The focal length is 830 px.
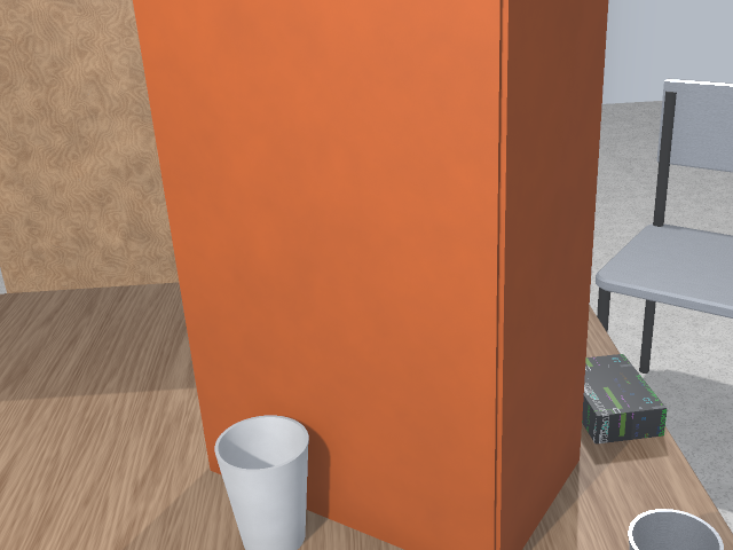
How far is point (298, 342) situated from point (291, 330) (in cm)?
1.2

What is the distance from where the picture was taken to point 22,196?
1.37 meters

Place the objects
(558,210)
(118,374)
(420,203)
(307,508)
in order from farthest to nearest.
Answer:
(118,374), (307,508), (558,210), (420,203)

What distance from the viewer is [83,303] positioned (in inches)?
49.99

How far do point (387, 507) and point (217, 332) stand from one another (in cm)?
22.5

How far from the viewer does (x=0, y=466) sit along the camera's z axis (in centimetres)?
90.4

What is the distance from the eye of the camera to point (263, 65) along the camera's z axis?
63.0 cm

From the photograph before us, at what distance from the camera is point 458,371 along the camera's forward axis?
2.096 ft

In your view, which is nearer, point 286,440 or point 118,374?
point 286,440

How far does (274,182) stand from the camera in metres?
0.67

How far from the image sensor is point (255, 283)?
727 mm

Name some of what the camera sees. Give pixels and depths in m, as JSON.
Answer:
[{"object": "cup", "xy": [269, 489], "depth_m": 0.708}, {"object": "box", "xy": [620, 402], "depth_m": 0.883}]

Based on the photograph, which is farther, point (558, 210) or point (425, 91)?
point (558, 210)

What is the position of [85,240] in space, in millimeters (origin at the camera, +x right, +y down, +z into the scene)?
(-473, -59, 1402)

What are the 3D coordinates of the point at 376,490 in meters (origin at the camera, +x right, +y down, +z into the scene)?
(0.009, 0.194, 0.744)

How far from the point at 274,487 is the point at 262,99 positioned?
32.4 cm

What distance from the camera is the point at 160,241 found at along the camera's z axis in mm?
1407

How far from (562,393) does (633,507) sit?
13.7cm
